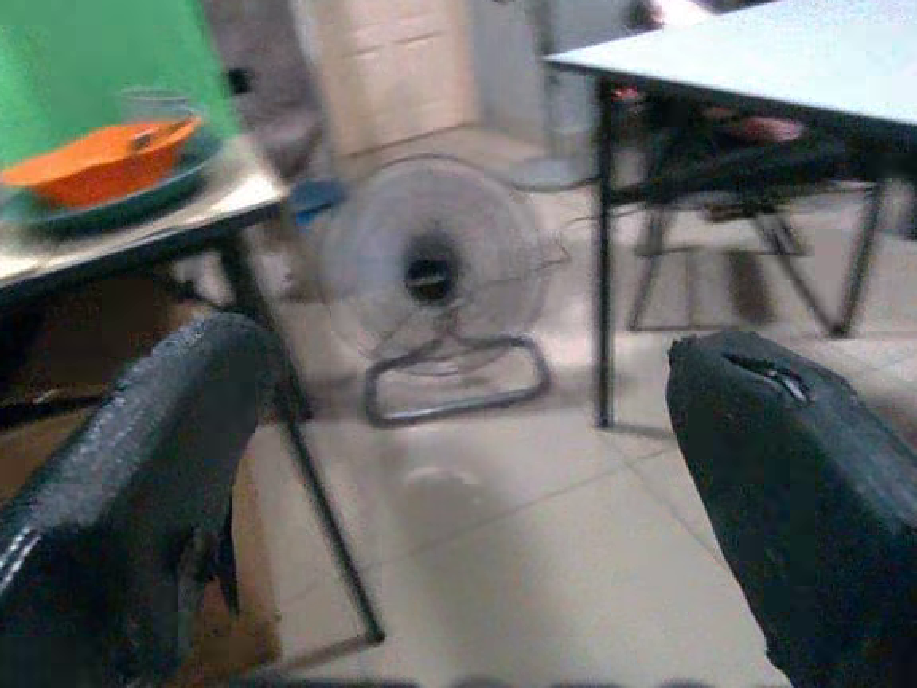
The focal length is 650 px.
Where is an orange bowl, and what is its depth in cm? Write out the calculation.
Position in the image: (97, 169)
Edges: (31, 189), (189, 136)
Span in the image = √((189 - 31)² + (189 - 136)²) = 167 px
Actual span ≈ 15.7 cm
Distance from the camera = focal length · actual span / span in the image = 650 · 15.7 / 167 = 61.1 cm
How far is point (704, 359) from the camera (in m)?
0.086
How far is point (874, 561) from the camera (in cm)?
5.9
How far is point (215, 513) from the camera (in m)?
0.079
